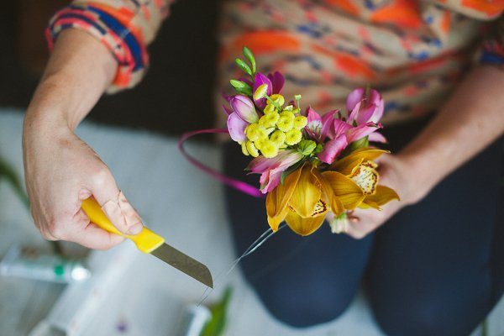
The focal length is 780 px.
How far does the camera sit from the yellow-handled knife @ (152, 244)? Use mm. 800 mm
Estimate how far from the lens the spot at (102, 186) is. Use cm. 79.2 cm
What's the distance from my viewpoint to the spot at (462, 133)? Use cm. 100.5 cm
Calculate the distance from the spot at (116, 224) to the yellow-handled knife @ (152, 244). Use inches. 1.7 in
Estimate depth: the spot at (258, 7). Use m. 1.116 m
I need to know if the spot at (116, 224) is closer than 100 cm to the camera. yes
